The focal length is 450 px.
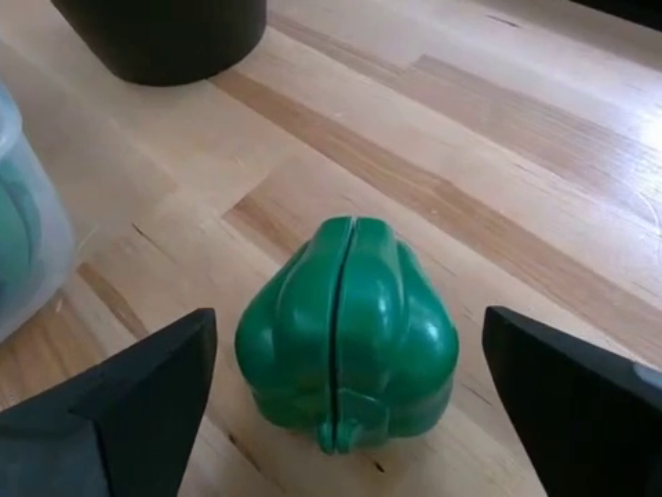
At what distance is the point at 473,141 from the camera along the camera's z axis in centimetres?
16.9

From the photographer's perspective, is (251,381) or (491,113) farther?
(491,113)

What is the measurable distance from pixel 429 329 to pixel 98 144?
0.155 metres

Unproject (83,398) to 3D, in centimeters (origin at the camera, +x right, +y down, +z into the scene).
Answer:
(-3.5, 2.1, 6.2)

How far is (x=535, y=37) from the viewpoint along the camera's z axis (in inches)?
7.78

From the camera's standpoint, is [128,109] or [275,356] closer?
[275,356]

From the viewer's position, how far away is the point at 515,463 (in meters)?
0.112

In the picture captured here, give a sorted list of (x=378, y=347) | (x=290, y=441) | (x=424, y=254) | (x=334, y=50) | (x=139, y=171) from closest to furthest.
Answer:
(x=378, y=347) → (x=290, y=441) → (x=424, y=254) → (x=139, y=171) → (x=334, y=50)

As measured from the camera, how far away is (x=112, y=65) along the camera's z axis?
0.190 meters

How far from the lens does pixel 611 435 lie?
0.068 m

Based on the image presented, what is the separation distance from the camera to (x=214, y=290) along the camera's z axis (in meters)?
0.141

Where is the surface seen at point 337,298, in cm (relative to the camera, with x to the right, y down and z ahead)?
(0.1, 1.0, 8.8)

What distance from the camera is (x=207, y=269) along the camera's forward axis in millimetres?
145

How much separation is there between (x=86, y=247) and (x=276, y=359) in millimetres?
98

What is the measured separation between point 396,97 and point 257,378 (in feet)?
0.437

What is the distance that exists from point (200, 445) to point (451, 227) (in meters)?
0.101

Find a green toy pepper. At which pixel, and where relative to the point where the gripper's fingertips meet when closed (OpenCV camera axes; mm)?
(344, 349), offset (-4, 0, -25)

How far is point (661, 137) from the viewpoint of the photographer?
0.165 metres
